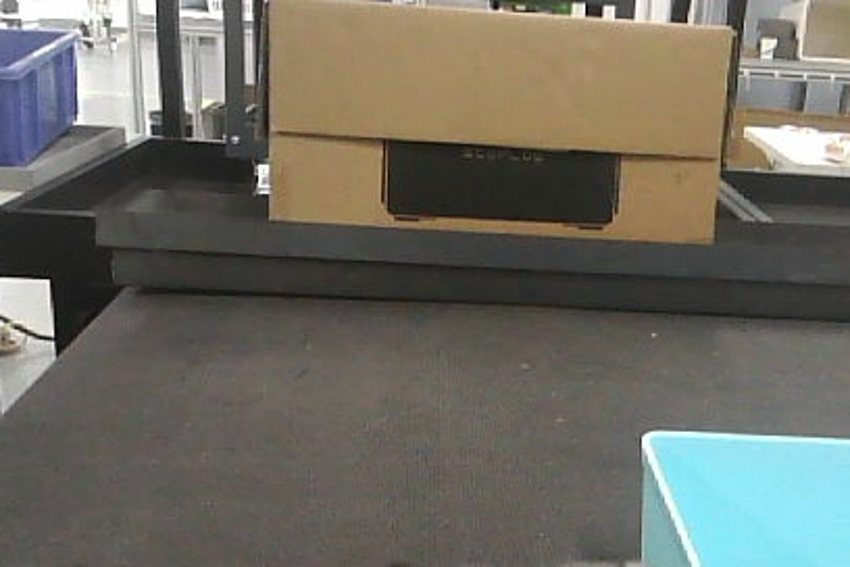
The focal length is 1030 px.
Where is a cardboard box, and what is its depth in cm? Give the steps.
Position in the image: (415, 117)
Edge pixels: (271, 107), (721, 139)
Apparent size = √((721 − 271)² + (139 − 107)²) = 451 px
Physical size ≈ 45.5 cm
Distance = focal length × physical size ÷ apparent size = 1030 × 45.5 ÷ 451 = 103.9 cm
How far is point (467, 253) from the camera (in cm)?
105.0
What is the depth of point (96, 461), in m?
0.715
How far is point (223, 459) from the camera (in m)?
0.726
